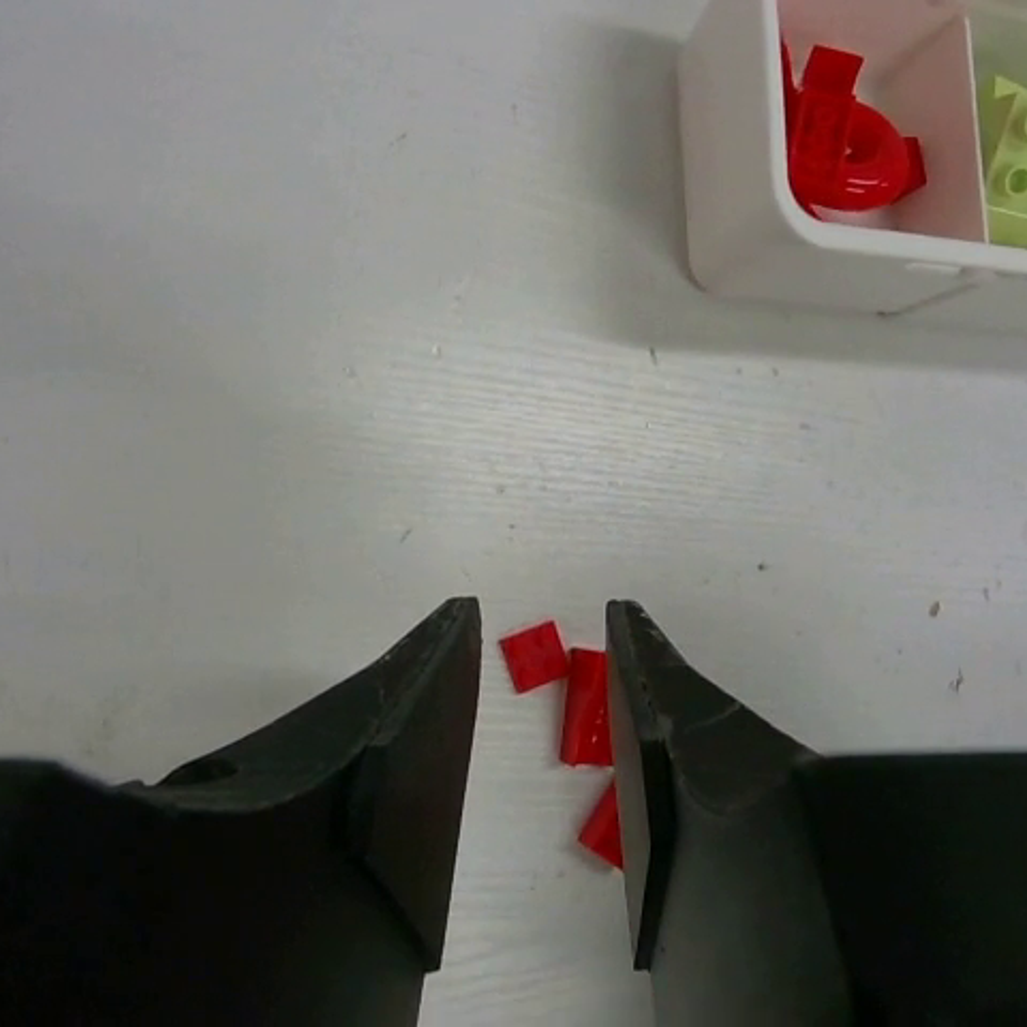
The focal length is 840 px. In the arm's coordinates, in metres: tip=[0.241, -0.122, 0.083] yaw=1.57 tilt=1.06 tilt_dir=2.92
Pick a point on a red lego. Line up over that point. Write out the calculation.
Red lego: at (535, 662)
Going straight down, the gripper lands at: (460, 623)
Gap right in the picture ≈ 0.021 m
Gap up in the picture ≈ -0.010 m
Picture right, in the arm's axes = (cos(yaw), sin(yaw)) = (cos(1.57), sin(1.57)) = (0.001, 1.000)
Picture up, in the arm's axes = (-sin(yaw), cos(yaw)) = (-1.000, 0.001)
Move = gap right × picture right + gap up × picture up = 0.021 × (0.001, 1.000) + (-0.010) × (-1.000, 0.001) = (0.010, 0.021) m
New position = tip + move = (0.241, -0.122) + (0.010, 0.021) = (0.251, -0.101) m
Distance to move = √(0.010² + 0.021²) = 0.023 m
Lined up before the move (within 0.02 m)? 0.023 ≥ 0.02, so no
